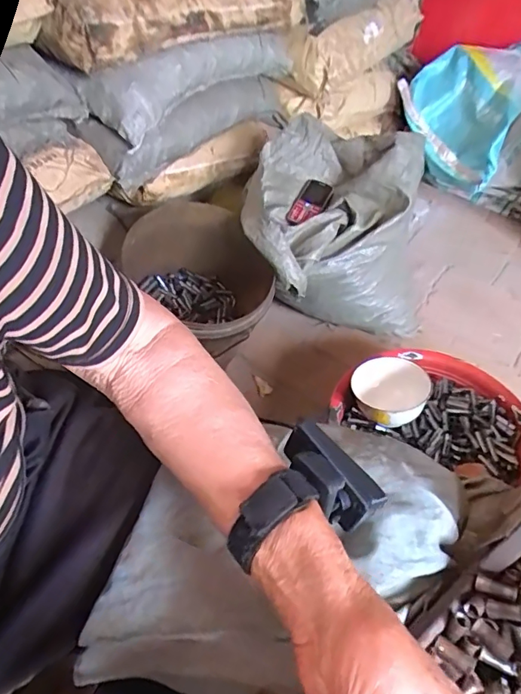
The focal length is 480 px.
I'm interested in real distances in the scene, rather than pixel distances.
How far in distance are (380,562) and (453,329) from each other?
0.88 m

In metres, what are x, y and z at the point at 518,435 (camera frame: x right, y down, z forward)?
(0.438, 0.149, 0.811)

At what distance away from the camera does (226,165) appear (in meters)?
1.01

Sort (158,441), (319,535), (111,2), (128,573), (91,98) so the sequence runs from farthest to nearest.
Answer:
(91,98) → (111,2) → (128,573) → (158,441) → (319,535)

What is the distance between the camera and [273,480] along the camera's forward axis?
278 millimetres

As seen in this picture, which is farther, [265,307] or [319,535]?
[265,307]

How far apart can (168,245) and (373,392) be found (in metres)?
0.49

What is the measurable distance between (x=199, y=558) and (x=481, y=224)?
4.200 ft

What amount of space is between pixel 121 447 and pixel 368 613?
0.24m

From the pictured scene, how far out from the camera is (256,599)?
1.101 ft

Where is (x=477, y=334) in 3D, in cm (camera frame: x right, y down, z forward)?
(50.1, -3.0, 110.8)

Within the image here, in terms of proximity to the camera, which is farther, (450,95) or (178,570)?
(450,95)

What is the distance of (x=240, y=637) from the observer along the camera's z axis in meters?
0.33

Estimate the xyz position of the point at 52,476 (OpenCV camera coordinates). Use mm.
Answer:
(-168, 105, 388)

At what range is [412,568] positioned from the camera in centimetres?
33.2

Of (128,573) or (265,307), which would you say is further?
(265,307)

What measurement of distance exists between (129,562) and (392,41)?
3.885ft

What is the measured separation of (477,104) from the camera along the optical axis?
126.5 centimetres

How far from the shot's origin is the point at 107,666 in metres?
0.34

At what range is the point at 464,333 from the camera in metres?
1.11

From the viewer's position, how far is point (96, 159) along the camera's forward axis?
83.4 centimetres

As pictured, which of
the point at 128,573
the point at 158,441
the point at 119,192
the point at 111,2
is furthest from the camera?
the point at 119,192

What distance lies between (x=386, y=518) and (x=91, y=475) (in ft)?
0.77
